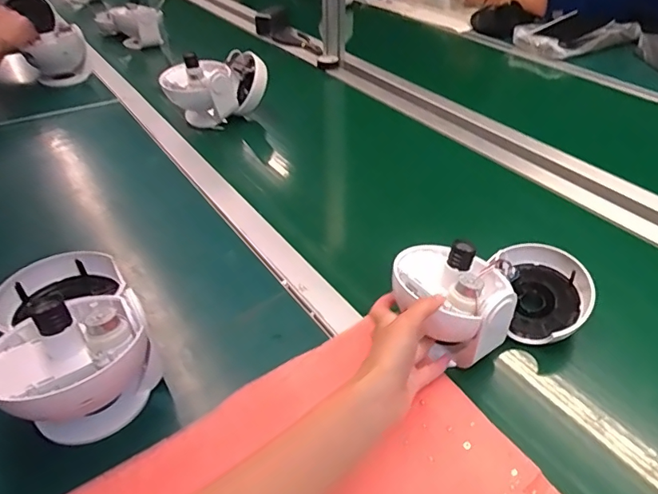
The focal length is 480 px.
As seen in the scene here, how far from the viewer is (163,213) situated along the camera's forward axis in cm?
66.8

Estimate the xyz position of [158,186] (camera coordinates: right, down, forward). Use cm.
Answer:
(-24.0, -8.6, 71.3)

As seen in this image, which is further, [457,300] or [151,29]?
[151,29]

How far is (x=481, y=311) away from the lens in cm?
41.1

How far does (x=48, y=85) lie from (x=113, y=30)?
31.5cm

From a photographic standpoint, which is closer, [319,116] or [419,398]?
[419,398]

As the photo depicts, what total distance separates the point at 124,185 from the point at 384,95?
521mm

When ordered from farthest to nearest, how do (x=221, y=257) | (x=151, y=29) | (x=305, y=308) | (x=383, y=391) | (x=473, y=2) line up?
(x=473, y=2) → (x=151, y=29) → (x=221, y=257) → (x=305, y=308) → (x=383, y=391)

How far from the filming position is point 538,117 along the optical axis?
2.23m

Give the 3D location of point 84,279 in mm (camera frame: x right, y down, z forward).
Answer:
(-266, 35, 558)

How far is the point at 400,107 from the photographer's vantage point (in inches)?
37.18

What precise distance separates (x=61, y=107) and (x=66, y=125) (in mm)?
73

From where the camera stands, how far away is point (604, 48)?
1254 millimetres

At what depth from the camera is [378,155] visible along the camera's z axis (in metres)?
1.32

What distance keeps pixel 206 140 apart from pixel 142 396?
58.7 centimetres

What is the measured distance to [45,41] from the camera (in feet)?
3.29

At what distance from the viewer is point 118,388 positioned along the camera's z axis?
1.351 feet

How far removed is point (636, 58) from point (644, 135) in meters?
0.29

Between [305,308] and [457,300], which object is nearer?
[457,300]

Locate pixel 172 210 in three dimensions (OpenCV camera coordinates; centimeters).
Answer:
(-20.6, -4.9, 66.6)

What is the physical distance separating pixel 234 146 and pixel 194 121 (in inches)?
3.30

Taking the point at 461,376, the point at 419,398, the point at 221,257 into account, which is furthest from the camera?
the point at 221,257

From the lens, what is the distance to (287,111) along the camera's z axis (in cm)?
128.7
